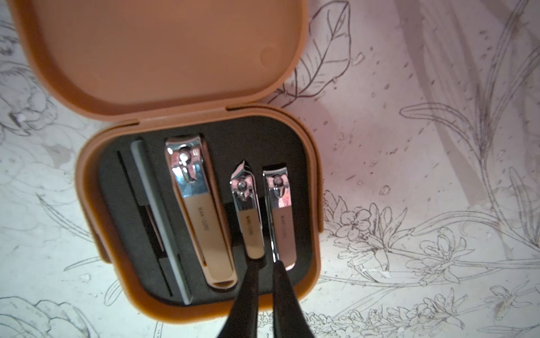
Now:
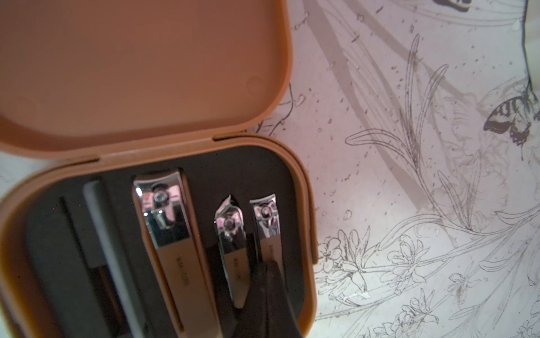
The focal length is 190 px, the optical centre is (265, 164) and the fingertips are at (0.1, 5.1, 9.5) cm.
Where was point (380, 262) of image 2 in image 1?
[410, 248]
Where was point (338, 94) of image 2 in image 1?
[403, 57]
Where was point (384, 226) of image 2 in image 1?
[424, 212]
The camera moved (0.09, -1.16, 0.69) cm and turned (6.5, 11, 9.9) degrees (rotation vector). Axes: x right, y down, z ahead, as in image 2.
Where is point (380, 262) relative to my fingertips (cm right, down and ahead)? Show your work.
Match in image 1: (410, 248)
Lens distortion: small
Without the rotation = (410, 248) rotated by (-6.5, -11, -9.9) degrees = (377, 241)
Parallax in y = 241 - 262 = -21 px
Pixels from centre = 241 - 164 = 77 px
Depth = (focal length * move down - pixels from centre * move ahead) / parallax = (190 * (-1.16) - 77 * 0.69) / (-21) = (-220.4 - 53.13) / (-21) = -273.53 / (-21) = 13.0 cm
Right of the camera ≈ 7.9 cm
Down from the camera ≈ 6.3 cm
Offset = (right, down, depth) - fingertips = (7.9, 6.3, 13.0) - (0.1, 5.1, 9.5) = (7.8, 1.2, 3.5) cm
If I closed now, would that point be between the fingertips? no
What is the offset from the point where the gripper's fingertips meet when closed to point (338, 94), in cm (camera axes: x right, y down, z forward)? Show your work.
Match in image 1: (403, 57)
Lens distortion: small
Without the rotation = (403, 57) rotated by (-6.5, -11, -9.9) degrees = (333, 77)
Parallax in y = 77 - 94 = -17 px
Pixels from centre = 77 - 164 = -87 px
Depth = (focal length * move down - pixels from centre * move ahead) / parallax = (190 * (-1.16) - (-87) * 0.69) / (-17) = (-220.4 - (-60.03)) / (-17) = -160.37 / (-17) = 9.4 cm
Right of the camera ≈ 3.6 cm
Down from the camera ≈ -3.3 cm
Offset = (right, down, depth) - fingertips = (3.6, -3.3, 9.4) - (0.1, 5.1, 9.5) = (3.5, -8.4, -0.1) cm
If I closed now, would that point be between the fingertips? no
